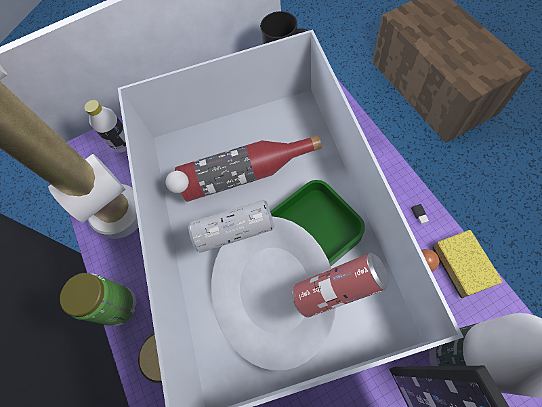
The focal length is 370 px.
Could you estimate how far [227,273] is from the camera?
696 mm

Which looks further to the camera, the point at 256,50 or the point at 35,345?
the point at 35,345

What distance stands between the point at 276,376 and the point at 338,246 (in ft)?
0.853

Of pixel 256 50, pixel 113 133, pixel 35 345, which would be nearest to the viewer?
pixel 256 50

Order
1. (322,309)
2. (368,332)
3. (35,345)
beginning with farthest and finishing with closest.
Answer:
(35,345) > (368,332) > (322,309)

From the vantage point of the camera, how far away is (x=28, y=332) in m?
0.861

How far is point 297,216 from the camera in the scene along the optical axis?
75.3 centimetres

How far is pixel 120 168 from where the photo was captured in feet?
2.786

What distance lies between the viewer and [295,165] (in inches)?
31.66

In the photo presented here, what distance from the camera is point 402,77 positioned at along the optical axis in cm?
185.4

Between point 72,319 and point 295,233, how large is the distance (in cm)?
81.3

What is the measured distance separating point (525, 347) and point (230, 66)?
659mm

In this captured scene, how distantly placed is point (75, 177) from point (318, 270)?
1.390 ft

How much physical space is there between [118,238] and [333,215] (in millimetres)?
449

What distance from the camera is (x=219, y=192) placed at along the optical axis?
0.796 m

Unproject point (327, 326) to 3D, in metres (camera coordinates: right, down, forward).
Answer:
(0.087, 0.188, 0.567)

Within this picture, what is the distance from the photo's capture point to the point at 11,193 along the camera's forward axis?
1932 mm

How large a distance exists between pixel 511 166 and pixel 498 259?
18.34 inches

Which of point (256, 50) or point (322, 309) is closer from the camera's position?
point (322, 309)

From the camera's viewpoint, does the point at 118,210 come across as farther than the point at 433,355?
Yes

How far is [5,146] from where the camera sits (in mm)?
500

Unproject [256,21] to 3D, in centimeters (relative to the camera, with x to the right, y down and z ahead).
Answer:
(-4.0, -50.3, 102.4)

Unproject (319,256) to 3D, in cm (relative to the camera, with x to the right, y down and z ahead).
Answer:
(7.7, 8.3, 58.7)
